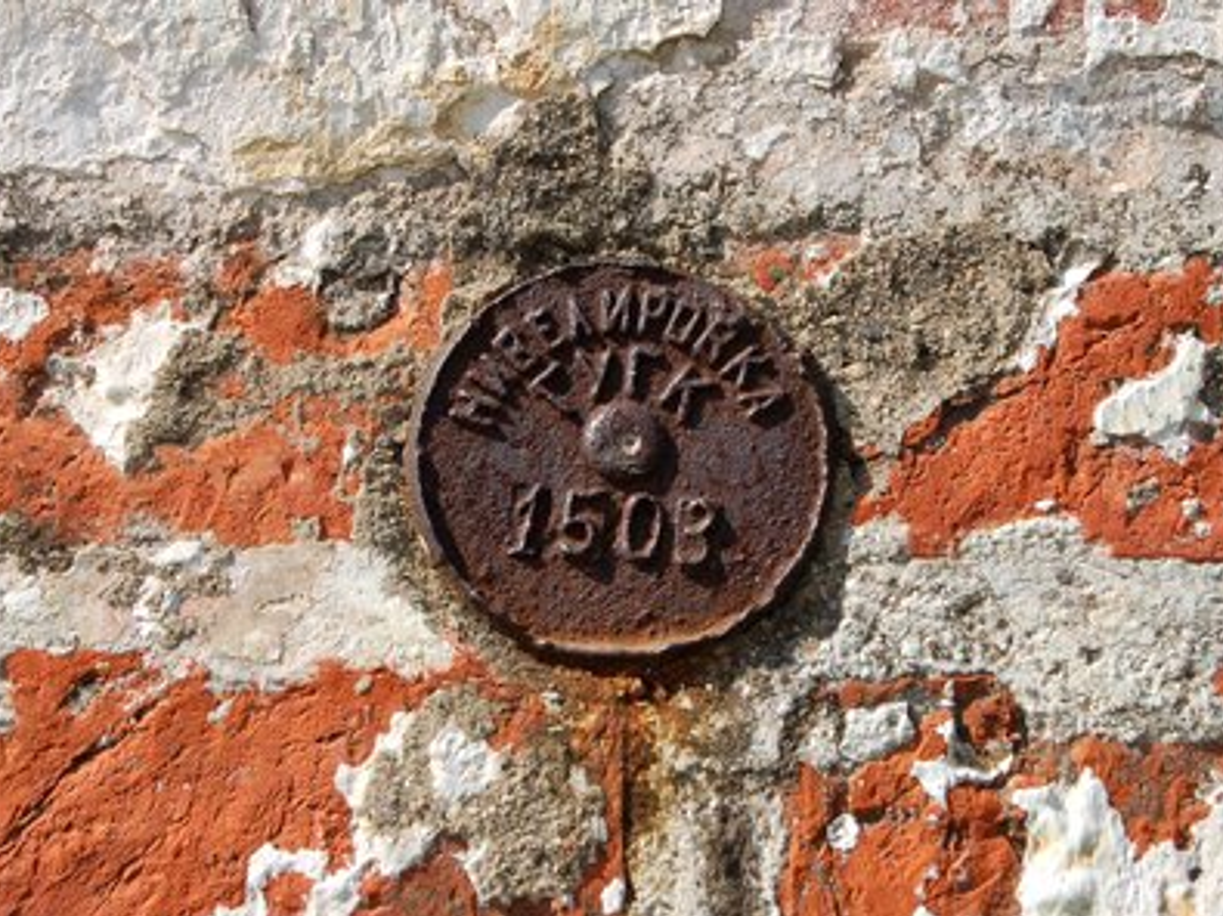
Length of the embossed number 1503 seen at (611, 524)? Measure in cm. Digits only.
3.9

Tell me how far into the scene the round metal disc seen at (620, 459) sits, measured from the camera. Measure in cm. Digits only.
49.7

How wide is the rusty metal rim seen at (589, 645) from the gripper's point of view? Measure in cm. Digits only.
8.1

